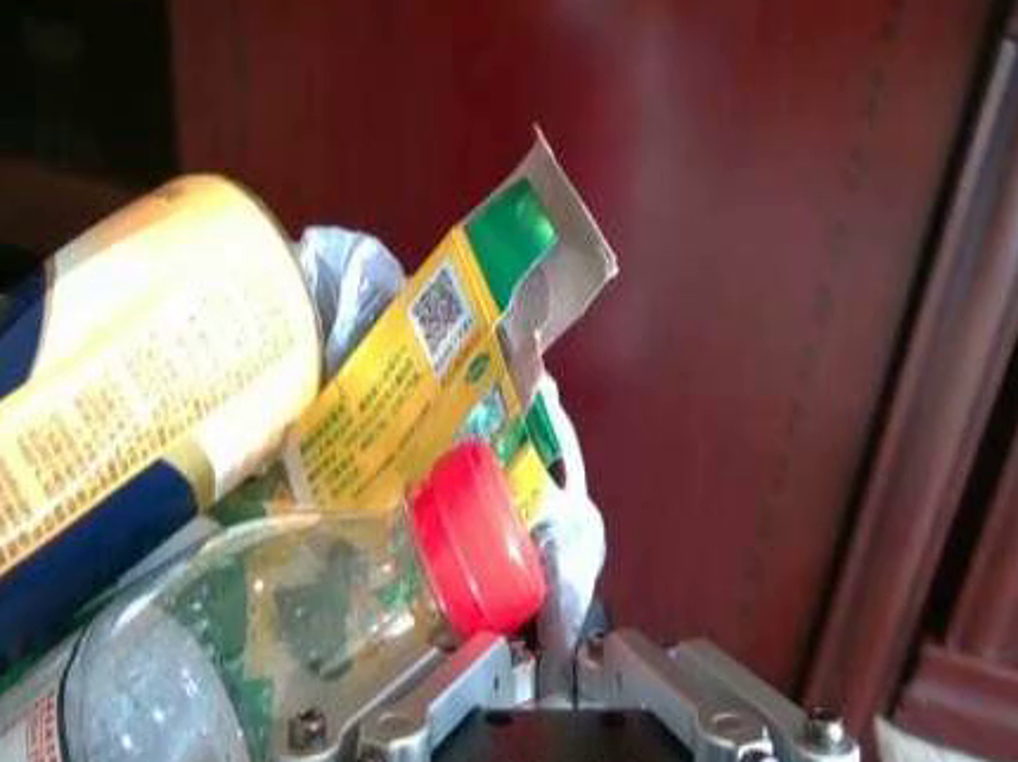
For a two-finger grasp, how wide is the red cap?
About 2.2 centimetres
